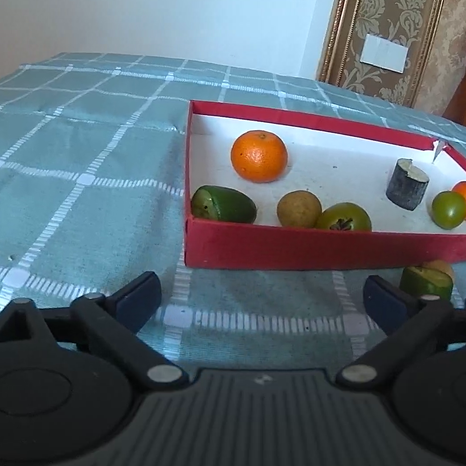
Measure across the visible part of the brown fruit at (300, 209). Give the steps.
Physical span ≈ 2.8 cm
Edges: (276, 209), (321, 209)
Span in pixels = 321 − 276 = 45 px
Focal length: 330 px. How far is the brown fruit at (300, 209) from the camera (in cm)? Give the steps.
Depth = focal length × physical span ÷ span in pixels = 330 × 2.8 ÷ 45 = 20.5 cm
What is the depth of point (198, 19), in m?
0.765
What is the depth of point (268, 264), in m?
0.180
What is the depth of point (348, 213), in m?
0.189
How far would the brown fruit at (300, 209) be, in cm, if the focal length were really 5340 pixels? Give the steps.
Depth = focal length × physical span ÷ span in pixels = 5340 × 2.8 ÷ 45 = 332.3 cm
